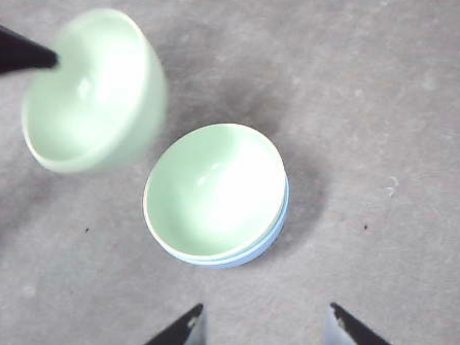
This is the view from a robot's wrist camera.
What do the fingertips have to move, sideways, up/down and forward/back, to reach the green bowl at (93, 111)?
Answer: Left 167 mm, up 13 mm and forward 343 mm.
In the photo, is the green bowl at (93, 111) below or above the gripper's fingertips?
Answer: Above.
